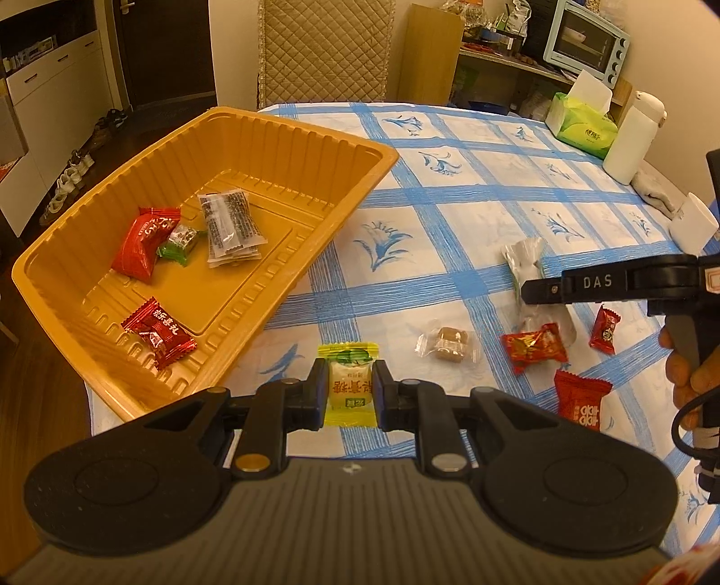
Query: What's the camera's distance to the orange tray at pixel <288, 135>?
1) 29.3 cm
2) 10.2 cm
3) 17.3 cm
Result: 1)
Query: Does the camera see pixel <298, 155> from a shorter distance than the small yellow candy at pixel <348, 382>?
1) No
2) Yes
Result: 1)
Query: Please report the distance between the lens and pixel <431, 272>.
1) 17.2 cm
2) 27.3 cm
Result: 2)
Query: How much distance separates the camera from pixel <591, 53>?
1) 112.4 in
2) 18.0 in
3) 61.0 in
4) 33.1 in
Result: 4)
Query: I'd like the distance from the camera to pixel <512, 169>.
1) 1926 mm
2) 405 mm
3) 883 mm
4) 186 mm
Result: 2)
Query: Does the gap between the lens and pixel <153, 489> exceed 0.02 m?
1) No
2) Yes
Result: 2)
